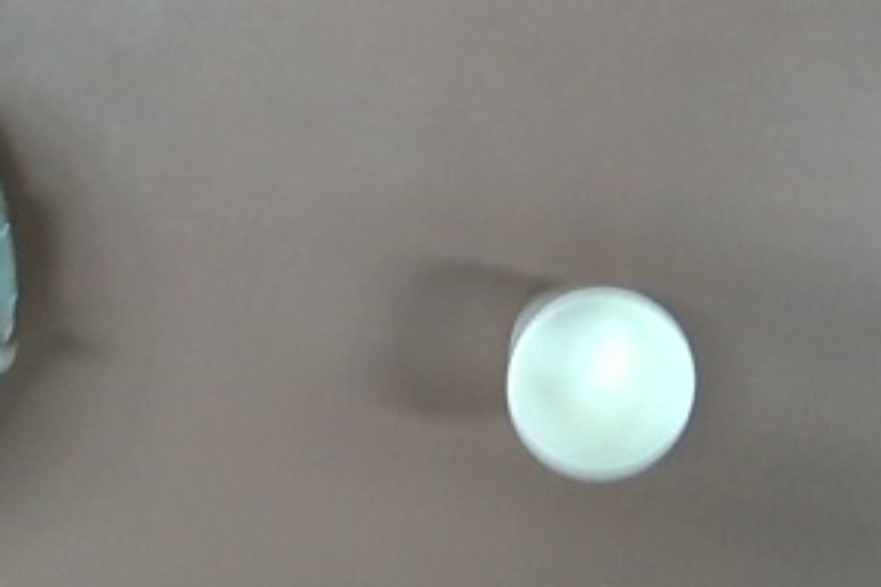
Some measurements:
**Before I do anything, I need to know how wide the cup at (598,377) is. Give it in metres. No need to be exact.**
The cup at (598,377) is approximately 0.08 m in width.

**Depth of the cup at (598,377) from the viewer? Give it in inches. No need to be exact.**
The range from the camera to the cup at (598,377) is 19 in.

